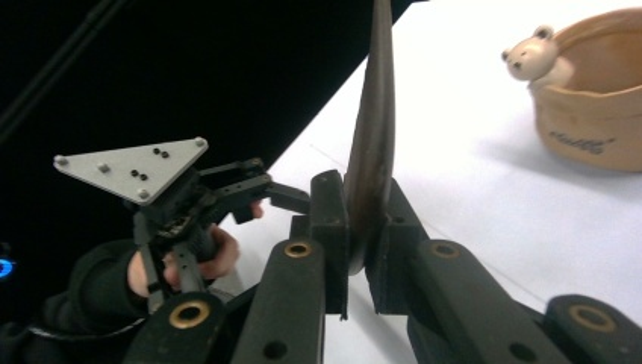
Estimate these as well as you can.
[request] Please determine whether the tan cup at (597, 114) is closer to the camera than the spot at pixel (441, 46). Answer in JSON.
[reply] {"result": true}
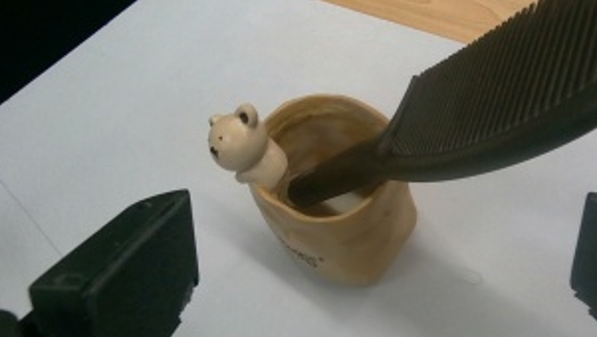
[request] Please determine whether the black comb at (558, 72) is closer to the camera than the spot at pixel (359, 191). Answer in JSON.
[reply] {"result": true}
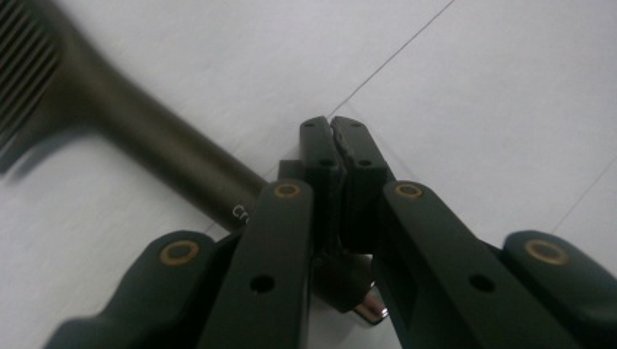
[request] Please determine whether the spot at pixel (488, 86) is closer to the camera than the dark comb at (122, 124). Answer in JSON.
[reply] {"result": false}
